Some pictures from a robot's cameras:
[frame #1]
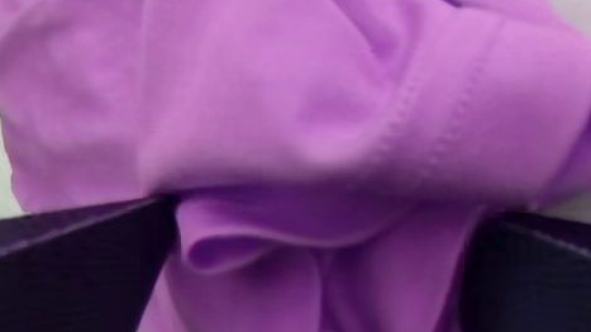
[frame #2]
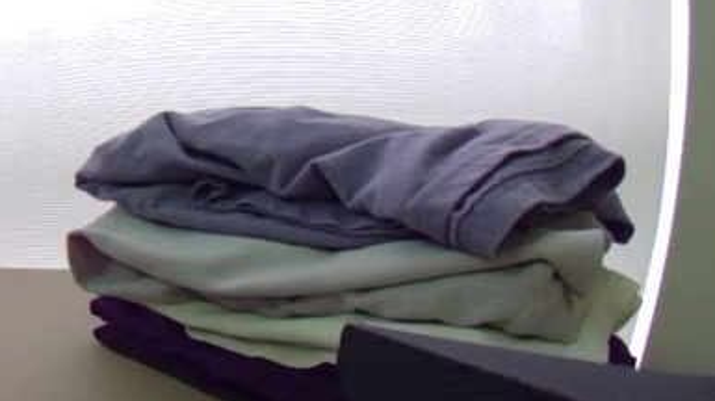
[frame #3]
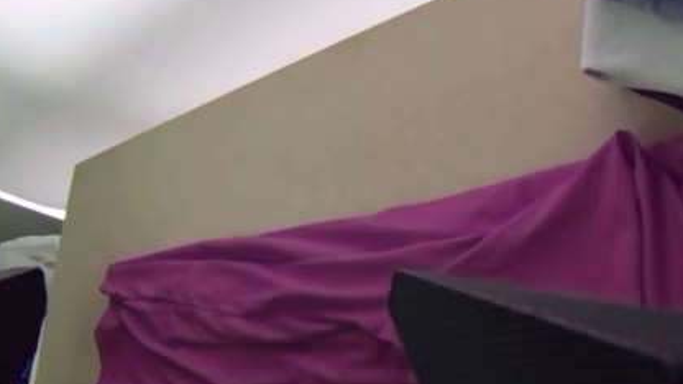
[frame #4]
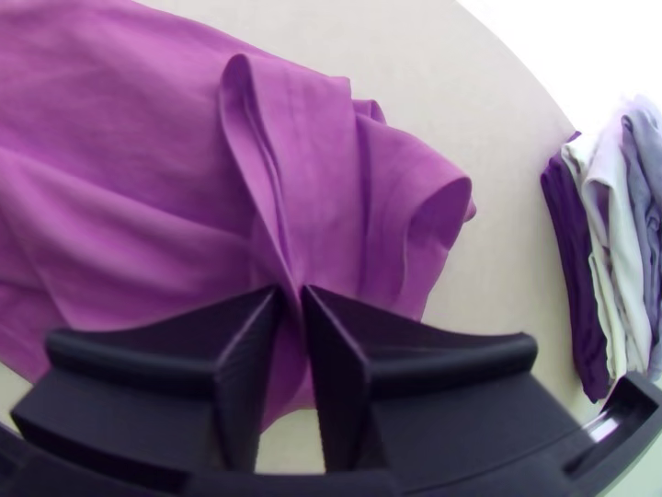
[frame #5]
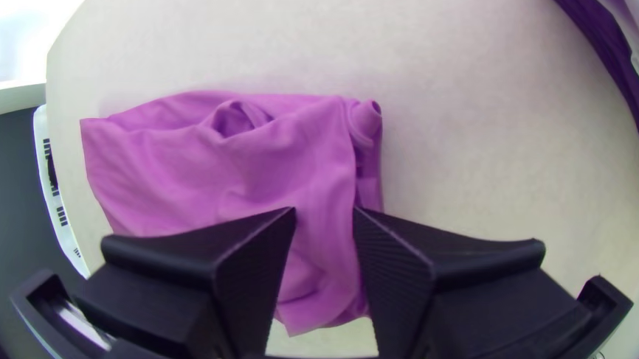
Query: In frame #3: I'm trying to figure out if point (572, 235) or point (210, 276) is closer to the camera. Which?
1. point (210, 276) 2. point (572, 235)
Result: 2
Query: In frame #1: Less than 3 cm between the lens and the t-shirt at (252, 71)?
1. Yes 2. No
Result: 2
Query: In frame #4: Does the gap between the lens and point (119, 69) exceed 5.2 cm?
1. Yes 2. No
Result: 1
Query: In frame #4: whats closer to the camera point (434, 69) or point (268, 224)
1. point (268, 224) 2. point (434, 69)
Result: 1
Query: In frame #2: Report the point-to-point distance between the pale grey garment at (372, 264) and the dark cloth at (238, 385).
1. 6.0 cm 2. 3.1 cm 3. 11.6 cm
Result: 3
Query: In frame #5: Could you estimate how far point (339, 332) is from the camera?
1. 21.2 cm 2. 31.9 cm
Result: 1
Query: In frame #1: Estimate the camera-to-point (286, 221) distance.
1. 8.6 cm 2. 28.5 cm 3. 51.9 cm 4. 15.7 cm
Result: 1
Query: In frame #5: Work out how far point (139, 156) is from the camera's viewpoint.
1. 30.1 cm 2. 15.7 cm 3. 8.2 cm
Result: 2
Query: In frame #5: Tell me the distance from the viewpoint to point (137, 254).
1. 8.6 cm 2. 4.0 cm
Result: 2
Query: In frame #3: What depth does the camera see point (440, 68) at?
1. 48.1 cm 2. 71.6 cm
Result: 1
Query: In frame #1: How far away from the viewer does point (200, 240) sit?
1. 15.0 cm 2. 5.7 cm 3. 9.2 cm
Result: 3
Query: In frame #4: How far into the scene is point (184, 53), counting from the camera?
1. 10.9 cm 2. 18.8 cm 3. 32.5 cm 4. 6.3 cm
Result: 1
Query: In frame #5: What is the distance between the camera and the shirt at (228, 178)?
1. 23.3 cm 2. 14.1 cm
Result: 2
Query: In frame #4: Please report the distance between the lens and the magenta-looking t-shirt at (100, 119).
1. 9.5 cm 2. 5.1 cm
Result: 1
